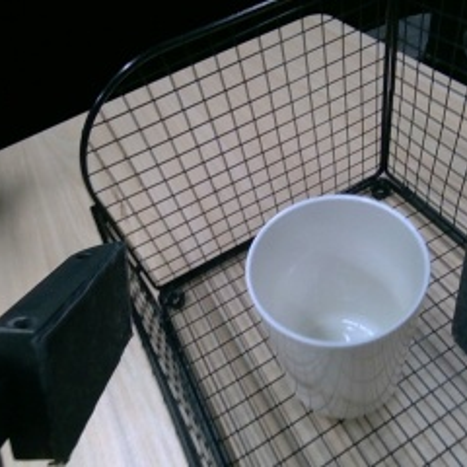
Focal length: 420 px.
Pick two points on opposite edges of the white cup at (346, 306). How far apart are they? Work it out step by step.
Physical size ≈ 6.5 cm
Opposite edges: (245, 275), (412, 327)
Apparent size = √((412 − 245)² + (327 − 275)²) = 175 px
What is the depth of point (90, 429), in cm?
25.7
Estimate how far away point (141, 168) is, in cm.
41.1
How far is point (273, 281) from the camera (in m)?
0.199
